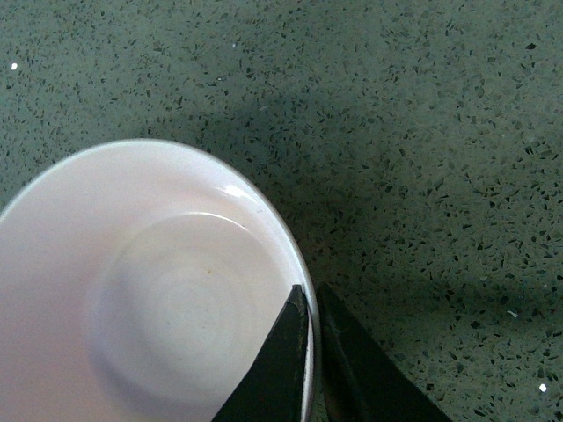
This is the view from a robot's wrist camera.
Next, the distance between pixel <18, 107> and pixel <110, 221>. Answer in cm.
Approximately 9.6 cm

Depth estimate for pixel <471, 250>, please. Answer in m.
Approximately 0.118 m

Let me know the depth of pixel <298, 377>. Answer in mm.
Approximately 66 mm

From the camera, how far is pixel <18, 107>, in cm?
Approximately 17.5 cm

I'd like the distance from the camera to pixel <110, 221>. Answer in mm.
Approximately 136 mm

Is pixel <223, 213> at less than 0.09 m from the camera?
No

